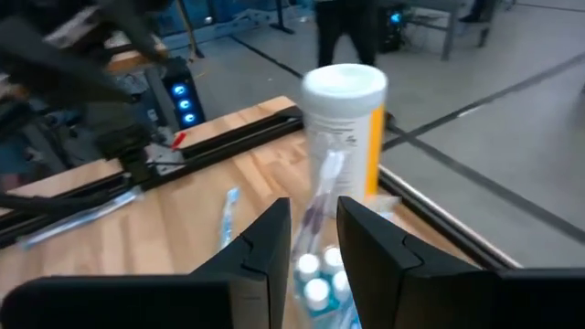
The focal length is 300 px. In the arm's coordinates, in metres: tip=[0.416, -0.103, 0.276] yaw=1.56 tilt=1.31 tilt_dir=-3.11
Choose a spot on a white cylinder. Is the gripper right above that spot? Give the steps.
White cylinder: pixel (317, 289)
Where the gripper would land: below the image
Error right in the image ≈ -0.015 m
Error up in the image ≈ 0.082 m
Image right, in the arm's axes = (cos(yaw), sin(yaw)) = (cos(1.56), sin(1.56)) = (0.011, 1.000)
Image up, in the arm's axes = (-sin(yaw), cos(yaw)) = (-1.000, 0.011)
Move = error right * image right + error up * image up = -0.015 * (0.011, 1.000) + 0.082 * (-1.000, 0.011) = (-0.082, -0.014) m
Target = tip + move = (0.416, -0.103) + (-0.082, -0.014) = (0.334, -0.117) m
Length of the move = sqrt((-0.082)^2 + (-0.014)^2) = 0.083 m
Lined up (within 0.02 m)? 0.083 >= 0.02, so no
